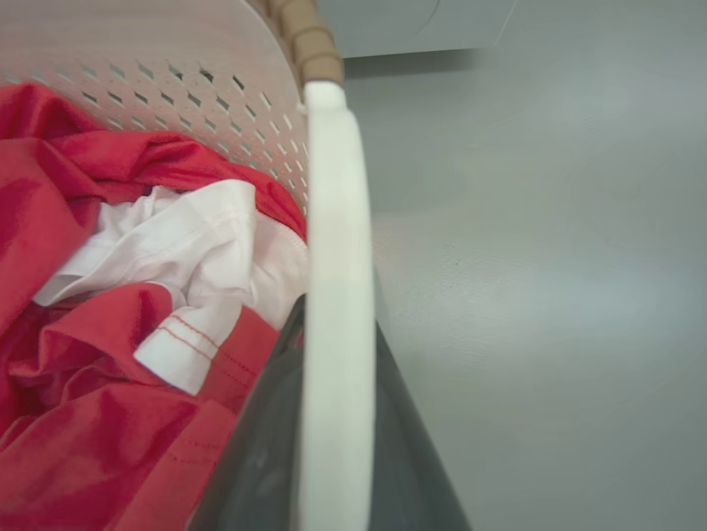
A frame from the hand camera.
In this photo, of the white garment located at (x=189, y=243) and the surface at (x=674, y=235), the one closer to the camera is the white garment located at (x=189, y=243).
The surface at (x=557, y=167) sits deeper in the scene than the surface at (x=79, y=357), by 10.2 cm.
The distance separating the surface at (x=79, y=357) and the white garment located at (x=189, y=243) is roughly 7.0 cm.
